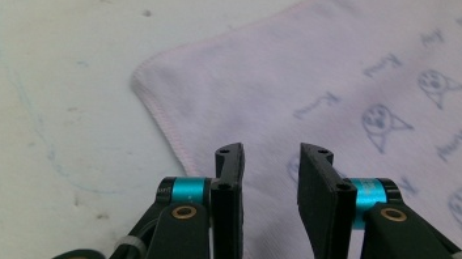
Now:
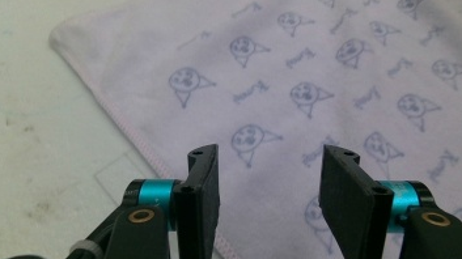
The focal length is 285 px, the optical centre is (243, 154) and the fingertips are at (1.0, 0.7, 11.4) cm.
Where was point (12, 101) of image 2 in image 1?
[84, 168]
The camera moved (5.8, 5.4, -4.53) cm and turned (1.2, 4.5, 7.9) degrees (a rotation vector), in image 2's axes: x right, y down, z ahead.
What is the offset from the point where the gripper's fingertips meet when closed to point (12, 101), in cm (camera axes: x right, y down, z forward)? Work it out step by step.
In image 1: (84, 168)
Lens distortion: small
Corrected for the turn = (84, 168) rotated by (-1.2, -4.5, -7.9) degrees = (57, 199)
Parallax in y = 199 - 101 = 98 px
Pixels from centre = 199 - 154 = 45 px
Depth = (focal length · move down - pixels from centre · move ahead) / parallax = (285 · 5.4 - 45 · (-4.53)) / 98 = (1539 - (-203.85)) / 98 = 1742.85 / 98 = 17.8 cm
Right of the camera ≈ -14.6 cm
Down from the camera ≈ -3.4 cm
Offset = (right, down, depth) - fingertips = (-14.6, -3.4, 17.8) - (1.0, 0.7, 11.4) = (-15.6, -4.1, 6.4) cm
Between the fingers? no
